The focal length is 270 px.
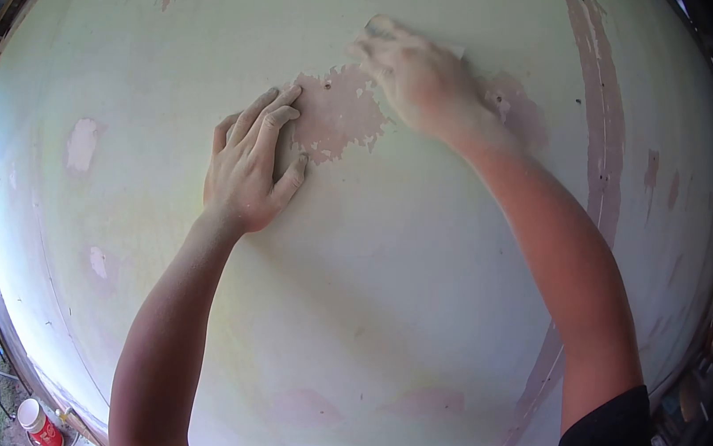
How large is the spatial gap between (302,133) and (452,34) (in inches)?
9.06

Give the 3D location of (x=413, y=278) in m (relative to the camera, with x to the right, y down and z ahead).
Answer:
(0.073, 0.071, 0.338)

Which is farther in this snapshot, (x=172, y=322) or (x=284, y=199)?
(x=284, y=199)

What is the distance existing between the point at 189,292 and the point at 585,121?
0.572 meters

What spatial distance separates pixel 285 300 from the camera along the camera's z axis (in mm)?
343

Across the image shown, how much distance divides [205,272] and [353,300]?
0.616 feet

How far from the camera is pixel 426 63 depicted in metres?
0.211

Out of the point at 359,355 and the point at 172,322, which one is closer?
the point at 172,322

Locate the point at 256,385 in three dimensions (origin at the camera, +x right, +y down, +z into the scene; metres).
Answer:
(-0.167, 0.274, 0.376)

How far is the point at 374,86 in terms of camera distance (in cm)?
28.7

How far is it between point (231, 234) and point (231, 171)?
0.223 feet

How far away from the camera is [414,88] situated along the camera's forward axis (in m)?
0.223

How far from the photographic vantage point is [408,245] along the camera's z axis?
0.330 m

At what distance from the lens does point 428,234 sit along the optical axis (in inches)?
12.87

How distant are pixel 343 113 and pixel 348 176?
0.074 meters

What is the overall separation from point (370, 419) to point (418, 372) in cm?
14.6

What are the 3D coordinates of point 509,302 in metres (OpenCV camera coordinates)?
(0.232, 0.117, 0.352)

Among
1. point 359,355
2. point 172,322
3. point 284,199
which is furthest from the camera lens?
point 359,355

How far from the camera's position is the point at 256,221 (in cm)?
28.2

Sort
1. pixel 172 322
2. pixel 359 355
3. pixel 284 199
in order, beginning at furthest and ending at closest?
pixel 359 355, pixel 284 199, pixel 172 322

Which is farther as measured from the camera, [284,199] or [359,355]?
[359,355]

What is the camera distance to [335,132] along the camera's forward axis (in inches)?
11.75

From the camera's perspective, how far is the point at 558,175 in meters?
0.311
